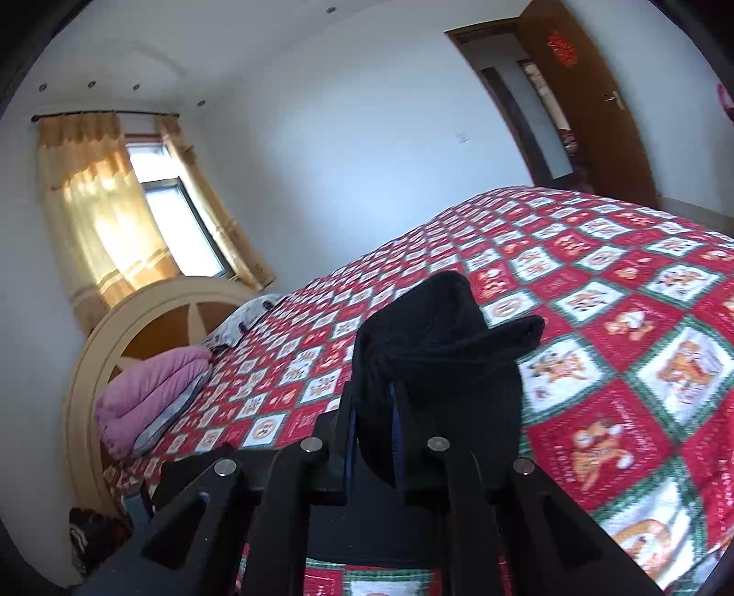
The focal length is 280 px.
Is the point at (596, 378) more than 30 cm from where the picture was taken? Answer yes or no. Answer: No.
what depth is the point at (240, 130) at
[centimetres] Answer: 210
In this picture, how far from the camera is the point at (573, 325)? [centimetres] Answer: 26
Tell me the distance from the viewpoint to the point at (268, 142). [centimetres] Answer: 215
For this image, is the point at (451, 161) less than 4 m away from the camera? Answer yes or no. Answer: Yes.
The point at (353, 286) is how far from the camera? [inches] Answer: 42
